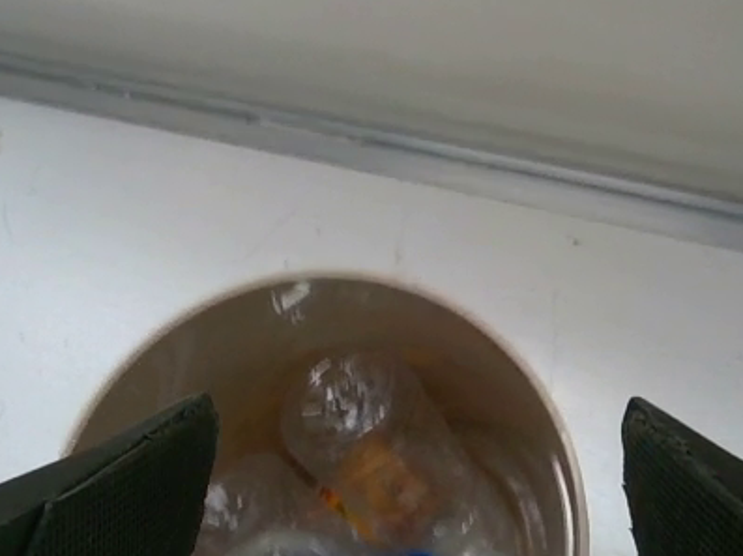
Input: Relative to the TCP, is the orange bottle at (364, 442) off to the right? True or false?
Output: False
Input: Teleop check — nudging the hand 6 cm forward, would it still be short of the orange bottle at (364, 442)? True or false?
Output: True
